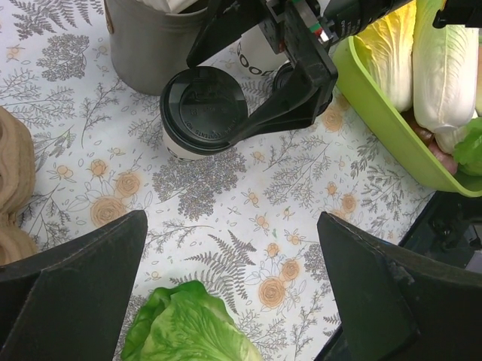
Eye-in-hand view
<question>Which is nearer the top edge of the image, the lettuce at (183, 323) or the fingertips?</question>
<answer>The fingertips are closer to the top edge than the lettuce at (183, 323).</answer>
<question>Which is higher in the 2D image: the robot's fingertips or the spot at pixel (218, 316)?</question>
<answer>In the 2D image, the robot's fingertips appear higher than the spot at pixel (218, 316).</answer>
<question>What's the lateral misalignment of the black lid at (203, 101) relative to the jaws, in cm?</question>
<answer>Should be 3.0 centimeters left.</answer>
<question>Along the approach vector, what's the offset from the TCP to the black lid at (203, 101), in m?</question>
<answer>I'd say 0.162 meters.</answer>
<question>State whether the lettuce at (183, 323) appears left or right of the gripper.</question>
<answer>It's left for the lettuce at (183, 323).</answer>
